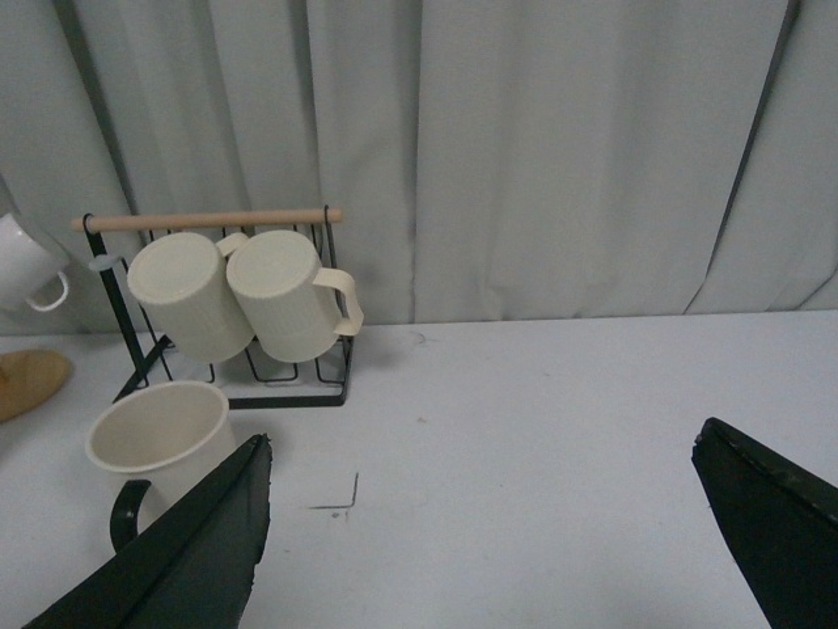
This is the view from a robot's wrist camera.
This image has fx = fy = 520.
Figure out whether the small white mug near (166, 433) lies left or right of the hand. left
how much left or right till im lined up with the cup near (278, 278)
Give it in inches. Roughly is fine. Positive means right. -5
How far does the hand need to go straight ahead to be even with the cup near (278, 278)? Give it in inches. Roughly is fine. 12
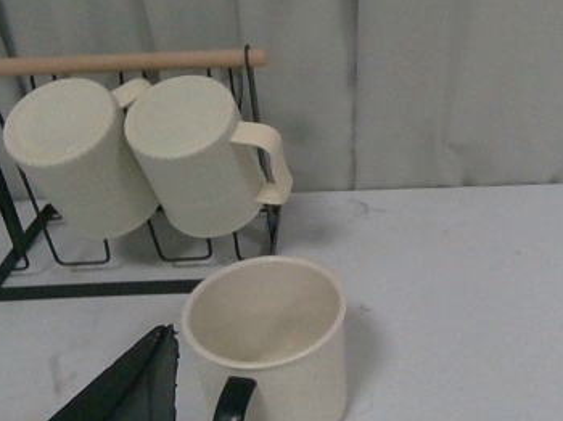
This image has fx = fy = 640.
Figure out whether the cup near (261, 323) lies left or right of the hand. left
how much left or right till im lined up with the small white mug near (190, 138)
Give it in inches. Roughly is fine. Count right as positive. -5
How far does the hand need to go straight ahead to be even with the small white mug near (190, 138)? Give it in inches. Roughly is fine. 12
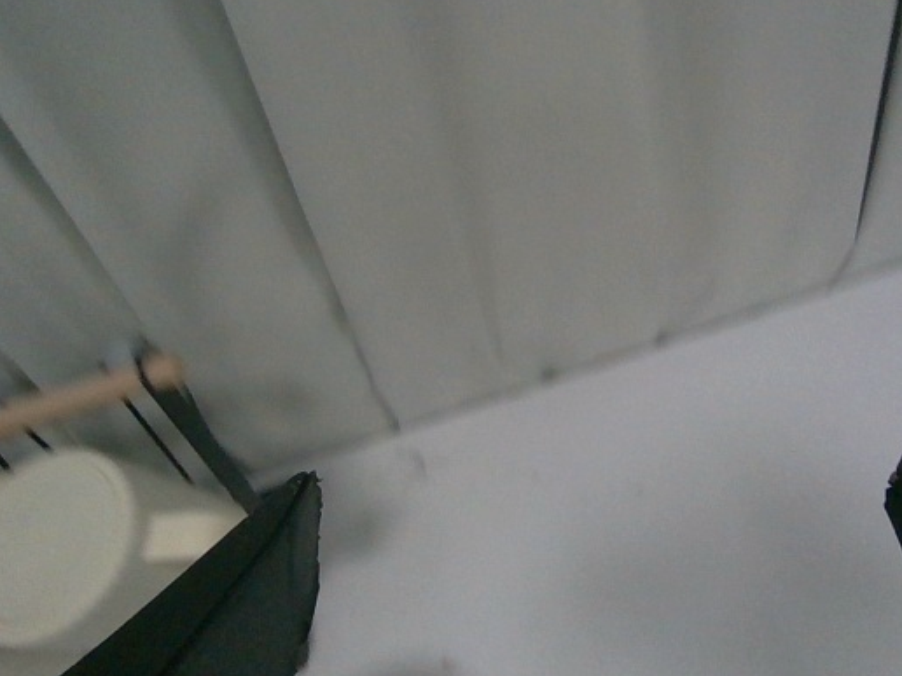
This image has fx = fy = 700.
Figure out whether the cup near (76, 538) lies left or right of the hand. left
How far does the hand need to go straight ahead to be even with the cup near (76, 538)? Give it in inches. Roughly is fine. 5
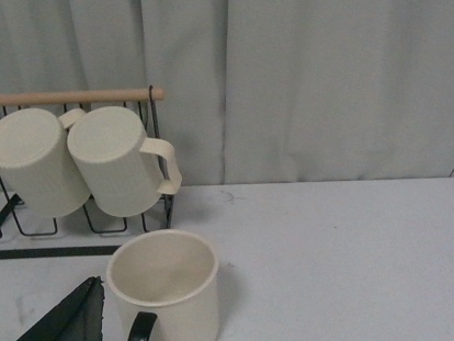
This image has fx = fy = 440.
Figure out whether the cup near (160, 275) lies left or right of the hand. left
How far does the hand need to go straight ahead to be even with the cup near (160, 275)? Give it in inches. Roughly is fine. 10
